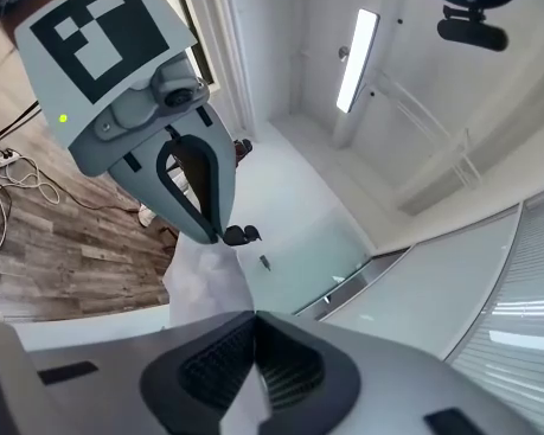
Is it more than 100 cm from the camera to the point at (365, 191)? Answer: Yep.
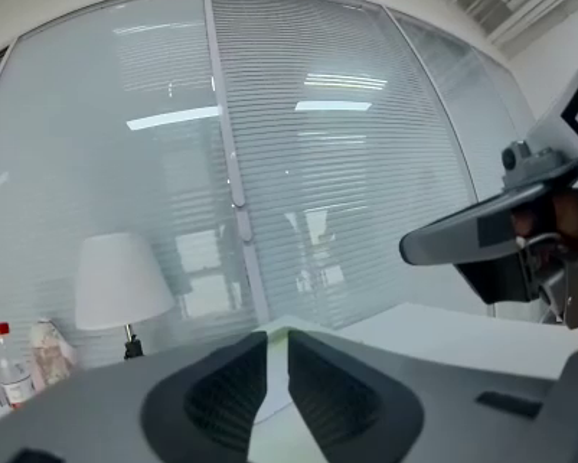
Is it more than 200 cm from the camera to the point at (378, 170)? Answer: Nope.
